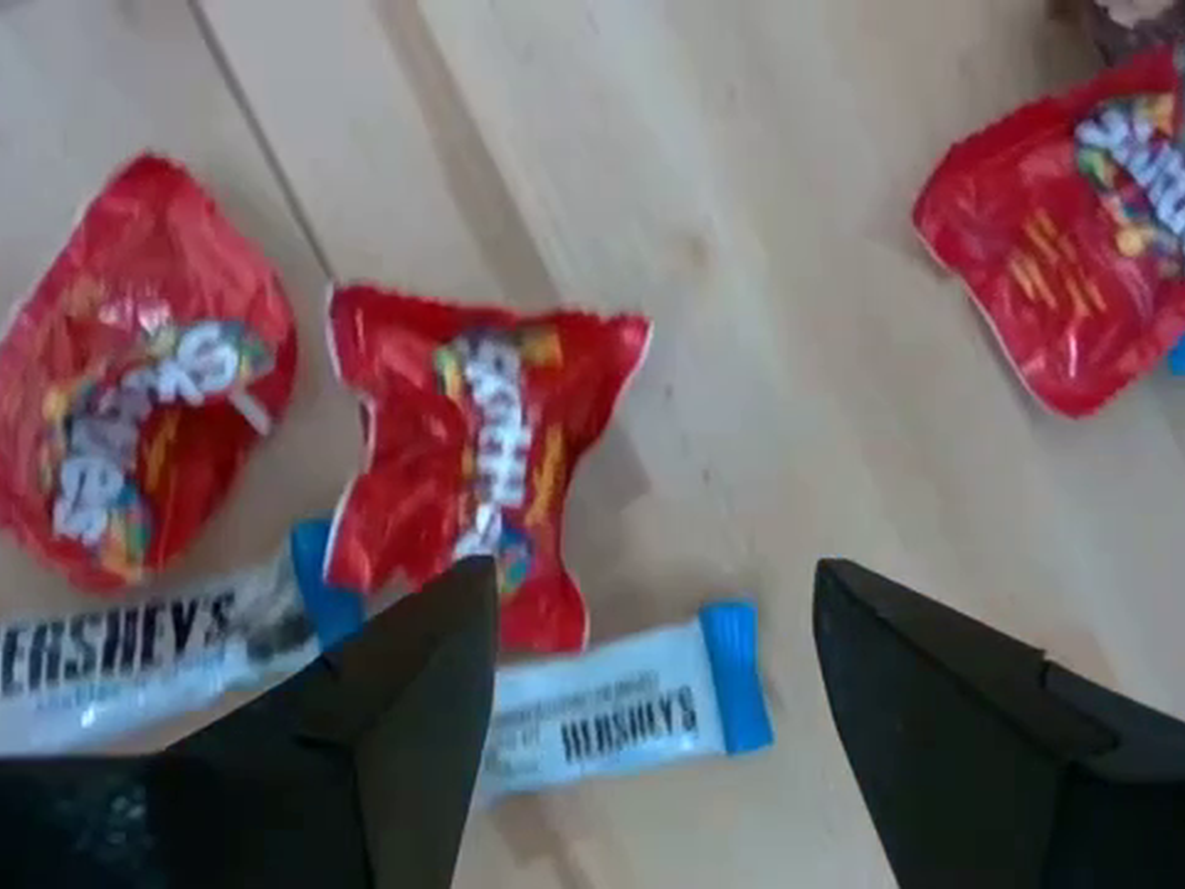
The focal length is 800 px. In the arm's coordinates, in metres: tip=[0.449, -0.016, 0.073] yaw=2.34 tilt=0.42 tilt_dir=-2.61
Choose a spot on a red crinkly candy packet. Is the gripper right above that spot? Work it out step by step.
Red crinkly candy packet: pixel (117, 408)
Going straight down, the gripper lands at: (599, 553)
Error right in the picture ≈ -0.096 m
Error up in the picture ≈ 0.030 m
Picture right, in the arm's axes = (cos(yaw), sin(yaw)) = (cos(2.34), sin(2.34)) = (-0.696, 0.718)
Picture up, in the arm's axes = (-sin(yaw), cos(yaw)) = (-0.718, -0.696)
Move = error right × picture right + error up × picture up = -0.096 × (-0.696, 0.718) + 0.030 × (-0.718, -0.696) = (0.045, -0.090) m
Target = tip + move = (0.449, -0.016) + (0.045, -0.090) = (0.494, -0.106) m
Distance to move = √(0.045² + (-0.090)²) = 0.101 m
Lined up (within 0.02 m)? 0.101 ≥ 0.02, so no
